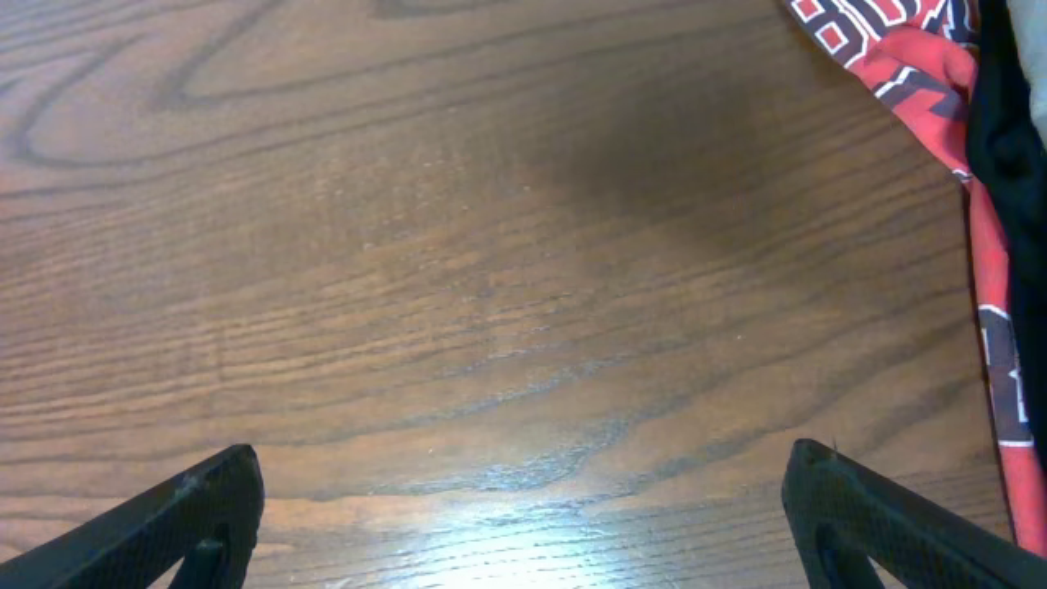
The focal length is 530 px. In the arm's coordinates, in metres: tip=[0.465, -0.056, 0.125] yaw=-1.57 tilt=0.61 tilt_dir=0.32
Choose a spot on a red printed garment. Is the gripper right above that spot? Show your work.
Red printed garment: at (903, 41)
Where the gripper would land: (587, 422)
Error right in the picture ≈ 0.122 m
Error up in the picture ≈ 0.143 m
Picture right, in the arm's axes = (cos(yaw), sin(yaw)) = (cos(-1.57), sin(-1.57)) = (0.001, -1.000)
Picture up, in the arm's axes = (-sin(yaw), cos(yaw)) = (1.000, 0.001)
Move = error right × picture right + error up × picture up = 0.122 × (0.001, -1.000) + 0.143 × (1.000, 0.001) = (0.143, -0.122) m
Target = tip + move = (0.465, -0.056) + (0.143, -0.122) = (0.608, -0.178) m
Length of the move = √(0.143² + (-0.122)²) = 0.188 m
Lined up (within 0.02 m)? 0.188 ≥ 0.02, so no
